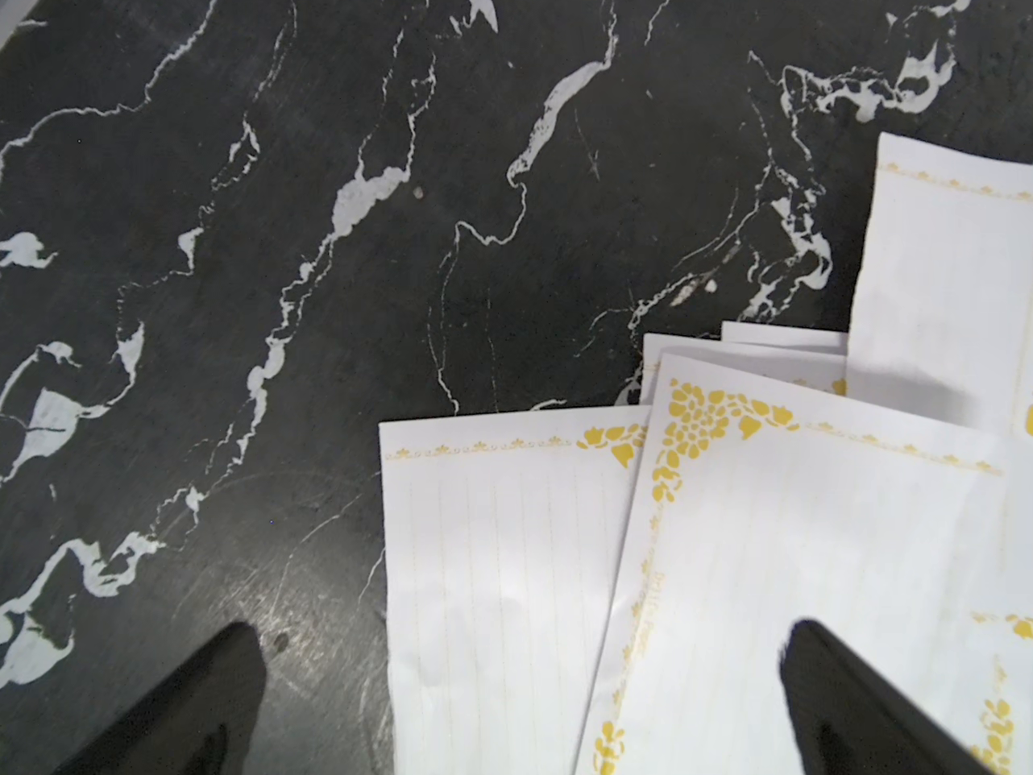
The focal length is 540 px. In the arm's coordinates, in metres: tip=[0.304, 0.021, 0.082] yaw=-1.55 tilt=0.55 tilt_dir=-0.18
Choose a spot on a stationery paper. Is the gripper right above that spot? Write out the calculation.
Stationery paper: pixel (506, 489)
Spot straight below the gripper: (497, 538)
Gap right in the image ≈ 0.003 m
Gap up in the image ≈ 0.014 m
Image right, in the arm's axes = (cos(yaw), sin(yaw)) = (cos(-1.55), sin(-1.55)) = (0.021, -1.000)
Image up, in the arm's axes = (-sin(yaw), cos(yaw)) = (1.000, 0.021)
Move = gap right * image right + gap up * image up = 0.003 * (0.021, -1.000) + 0.014 * (1.000, 0.021) = (0.014, -0.003) m
New position = tip + move = (0.304, 0.021) + (0.014, -0.003) = (0.318, 0.018) m
Distance to move = sqrt(0.014^2 + (-0.003)^2) = 0.014 m
Lined up (within 0.02 m)? 0.014 < 0.02, so yes
